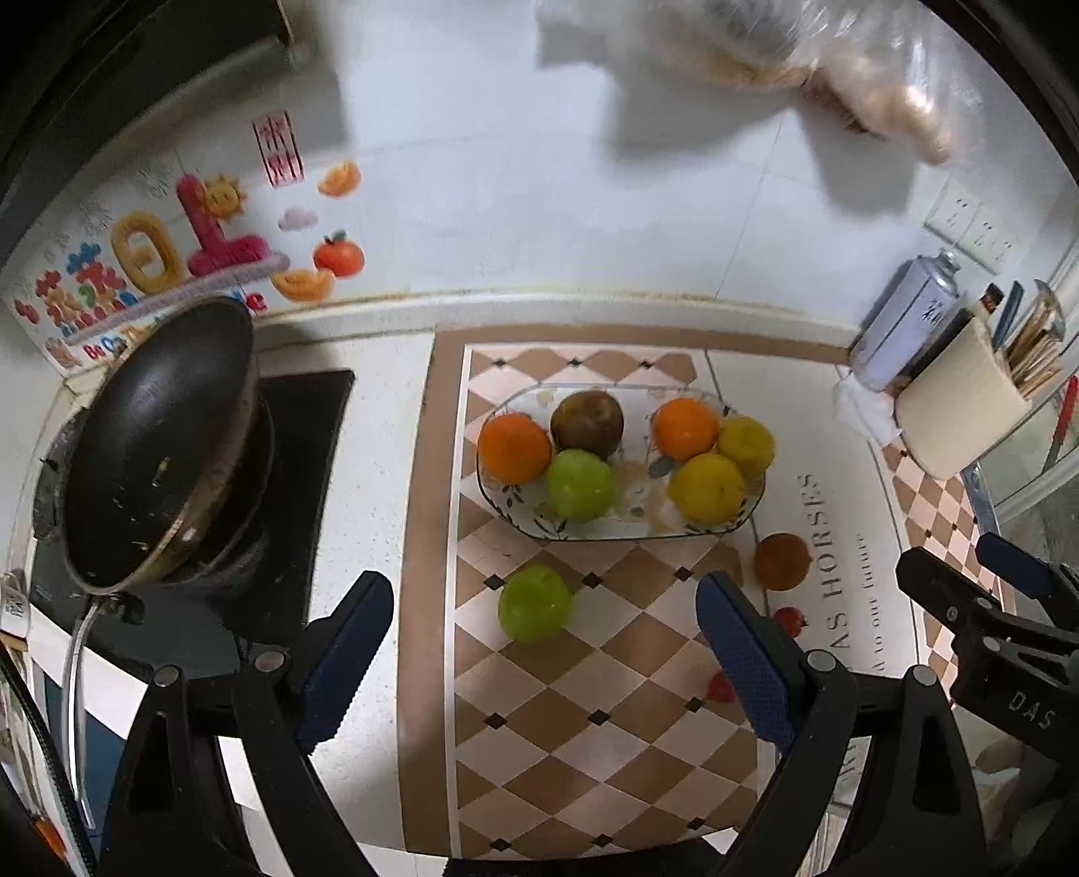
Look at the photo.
**Question:** will need to grip the loose green apple at pixel (533, 604), how wide is it
**Answer:** 6.0 centimeters

**Question:** Estimate the real-world distance between the dark orange fruit at pixel (780, 560) and the loose green apple at pixel (533, 604).
**Answer:** 21.7 centimeters

**Question:** How far does the camera sit from the loose green apple at pixel (533, 604)?
**Answer:** 29.1 centimeters

**Question:** How far back from the lens is the dark orange fruit at pixel (780, 560)?
**Answer:** 31.3 centimeters

